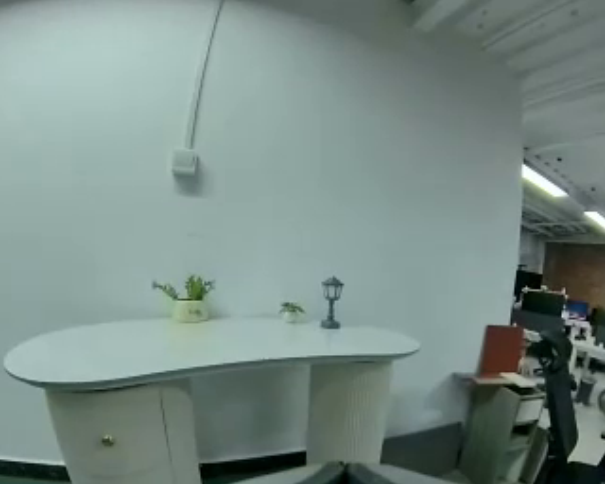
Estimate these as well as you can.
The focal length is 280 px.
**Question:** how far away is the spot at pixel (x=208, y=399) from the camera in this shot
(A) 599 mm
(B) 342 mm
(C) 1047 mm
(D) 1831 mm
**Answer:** C

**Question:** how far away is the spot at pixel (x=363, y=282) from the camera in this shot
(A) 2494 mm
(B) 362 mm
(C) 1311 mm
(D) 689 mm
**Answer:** C

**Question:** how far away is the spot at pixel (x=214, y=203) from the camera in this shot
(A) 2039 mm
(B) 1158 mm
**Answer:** B

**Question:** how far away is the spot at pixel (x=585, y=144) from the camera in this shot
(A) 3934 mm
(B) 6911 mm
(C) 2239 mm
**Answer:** C

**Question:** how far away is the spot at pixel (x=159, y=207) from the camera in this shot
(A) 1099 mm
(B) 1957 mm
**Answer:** A

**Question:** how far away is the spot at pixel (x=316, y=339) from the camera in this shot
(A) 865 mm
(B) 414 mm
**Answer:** A

